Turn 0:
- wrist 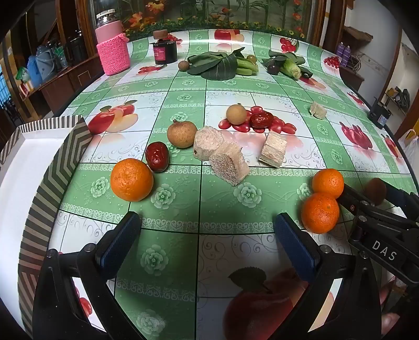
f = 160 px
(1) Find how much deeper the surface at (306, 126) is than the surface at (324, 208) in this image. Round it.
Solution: 4 inches
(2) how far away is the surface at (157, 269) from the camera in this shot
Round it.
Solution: 4 inches
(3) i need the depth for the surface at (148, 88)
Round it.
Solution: 9 inches
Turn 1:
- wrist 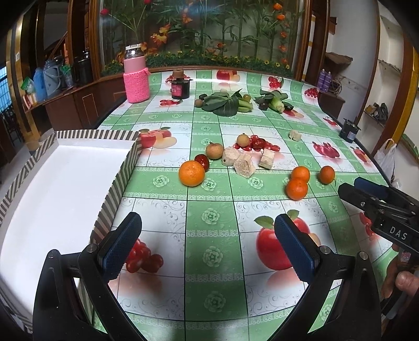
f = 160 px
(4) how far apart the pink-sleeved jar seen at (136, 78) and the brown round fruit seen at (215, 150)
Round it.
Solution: 14 inches
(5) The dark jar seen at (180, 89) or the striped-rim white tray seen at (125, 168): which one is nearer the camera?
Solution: the striped-rim white tray
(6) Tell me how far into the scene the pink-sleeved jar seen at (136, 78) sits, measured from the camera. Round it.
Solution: 15 inches
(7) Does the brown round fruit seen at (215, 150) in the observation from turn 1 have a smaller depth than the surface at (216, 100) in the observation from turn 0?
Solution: no
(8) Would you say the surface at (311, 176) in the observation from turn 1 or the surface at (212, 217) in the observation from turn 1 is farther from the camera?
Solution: the surface at (311, 176) in the observation from turn 1
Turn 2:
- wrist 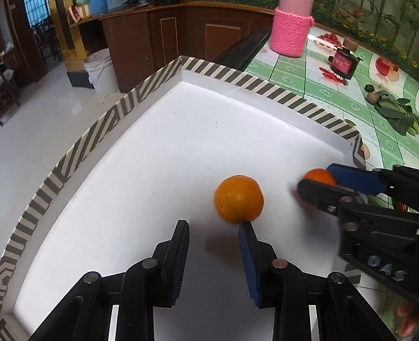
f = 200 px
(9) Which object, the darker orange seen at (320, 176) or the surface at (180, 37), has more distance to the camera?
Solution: the surface at (180, 37)
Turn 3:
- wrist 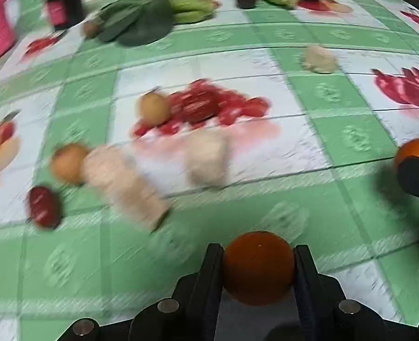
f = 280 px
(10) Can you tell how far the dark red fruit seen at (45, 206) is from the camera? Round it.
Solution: 6 inches
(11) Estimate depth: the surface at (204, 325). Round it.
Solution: 3 inches
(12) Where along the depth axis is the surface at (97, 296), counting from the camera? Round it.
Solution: 5 inches
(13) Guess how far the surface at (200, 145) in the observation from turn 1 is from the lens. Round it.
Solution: 11 inches
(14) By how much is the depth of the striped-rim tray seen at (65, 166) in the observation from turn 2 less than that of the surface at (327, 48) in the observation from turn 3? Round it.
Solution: 5 inches
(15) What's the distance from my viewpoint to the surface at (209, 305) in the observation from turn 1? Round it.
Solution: 4 inches
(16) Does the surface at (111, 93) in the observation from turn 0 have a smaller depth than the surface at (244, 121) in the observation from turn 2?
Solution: no
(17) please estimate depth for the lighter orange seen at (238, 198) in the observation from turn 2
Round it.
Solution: 5 inches
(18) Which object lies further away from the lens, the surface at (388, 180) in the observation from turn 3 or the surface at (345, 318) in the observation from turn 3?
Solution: the surface at (388, 180) in the observation from turn 3
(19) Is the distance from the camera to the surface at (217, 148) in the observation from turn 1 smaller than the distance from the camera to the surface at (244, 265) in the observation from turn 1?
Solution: no
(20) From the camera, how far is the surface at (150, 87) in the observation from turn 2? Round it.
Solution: 7 inches
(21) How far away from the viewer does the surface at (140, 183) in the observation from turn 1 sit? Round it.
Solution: 8 inches
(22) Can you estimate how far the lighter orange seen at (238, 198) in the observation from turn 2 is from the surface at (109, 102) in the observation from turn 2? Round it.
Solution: 67 inches
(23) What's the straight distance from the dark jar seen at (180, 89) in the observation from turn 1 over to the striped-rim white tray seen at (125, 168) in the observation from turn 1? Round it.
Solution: 13 inches
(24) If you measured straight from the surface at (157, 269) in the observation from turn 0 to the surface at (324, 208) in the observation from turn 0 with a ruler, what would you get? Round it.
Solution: 5 inches
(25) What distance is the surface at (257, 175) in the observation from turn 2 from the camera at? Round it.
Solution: 7 inches
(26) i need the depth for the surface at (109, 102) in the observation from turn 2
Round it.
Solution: 57 inches
